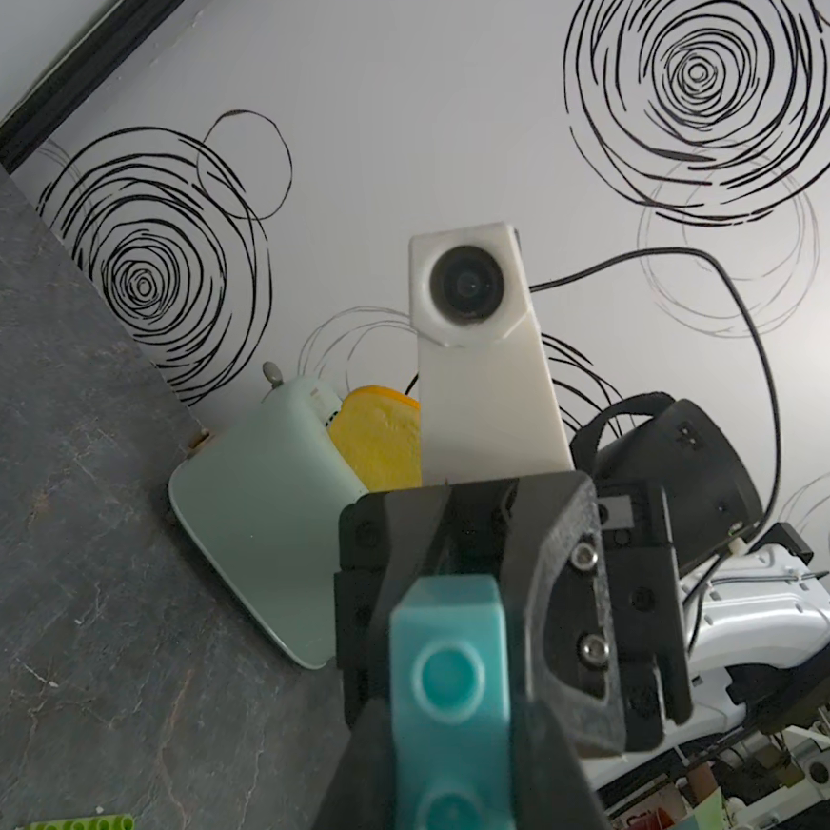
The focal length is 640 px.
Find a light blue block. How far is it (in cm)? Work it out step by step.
Pixel: (451, 685)
Edge pixels: (393, 733), (509, 729)
Size in the image = sqrt((509 - 393)^2 + (733 - 729)^2) = 116 px
Physical size ≈ 1.4 cm
Depth = focal length * physical size / size in the image = 640 * 1.4 / 116 = 7.7 cm
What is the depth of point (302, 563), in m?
0.577
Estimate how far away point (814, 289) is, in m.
0.711
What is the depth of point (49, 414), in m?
0.552
